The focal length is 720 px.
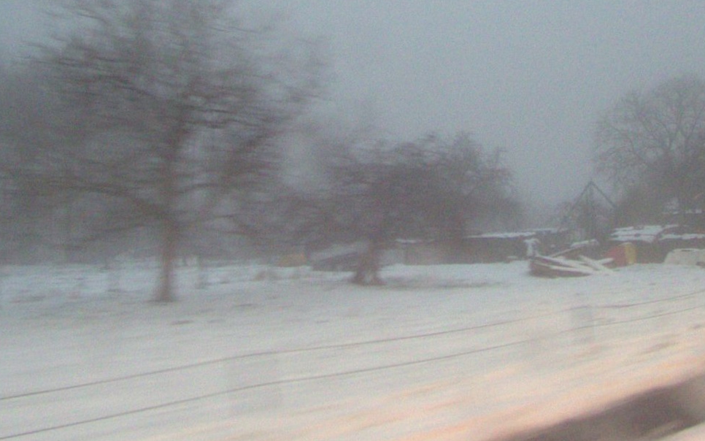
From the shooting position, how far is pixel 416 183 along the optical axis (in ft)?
79.7

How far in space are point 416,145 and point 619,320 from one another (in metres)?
16.1

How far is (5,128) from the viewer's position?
1605 centimetres

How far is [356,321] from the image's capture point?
11744 millimetres

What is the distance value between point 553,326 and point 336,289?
1262 cm

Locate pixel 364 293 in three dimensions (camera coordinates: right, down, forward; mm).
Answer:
(325, 1889, 19741)

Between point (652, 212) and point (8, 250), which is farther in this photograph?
point (652, 212)

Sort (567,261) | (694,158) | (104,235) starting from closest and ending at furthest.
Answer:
(104,235) → (567,261) → (694,158)

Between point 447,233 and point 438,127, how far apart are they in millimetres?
4164

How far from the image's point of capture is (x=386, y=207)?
23.5 meters

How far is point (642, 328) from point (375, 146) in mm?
15220

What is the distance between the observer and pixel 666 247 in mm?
37328

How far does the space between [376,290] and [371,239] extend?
432 cm

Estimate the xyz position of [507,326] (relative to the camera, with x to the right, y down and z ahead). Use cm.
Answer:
(203, 133, 956)

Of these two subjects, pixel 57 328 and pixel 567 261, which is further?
pixel 567 261

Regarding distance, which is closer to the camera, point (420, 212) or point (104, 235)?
point (104, 235)

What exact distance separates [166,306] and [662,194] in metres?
36.3

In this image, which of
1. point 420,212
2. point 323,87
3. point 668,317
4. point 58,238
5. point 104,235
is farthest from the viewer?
point 420,212

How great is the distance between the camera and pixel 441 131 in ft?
82.0

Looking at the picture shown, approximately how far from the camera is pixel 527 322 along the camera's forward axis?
991 centimetres

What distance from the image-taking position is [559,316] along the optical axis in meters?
10.5

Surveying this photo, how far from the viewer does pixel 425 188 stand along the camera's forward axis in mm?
23070

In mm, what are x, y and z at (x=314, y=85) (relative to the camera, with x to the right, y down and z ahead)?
(-938, -3205, 17713)
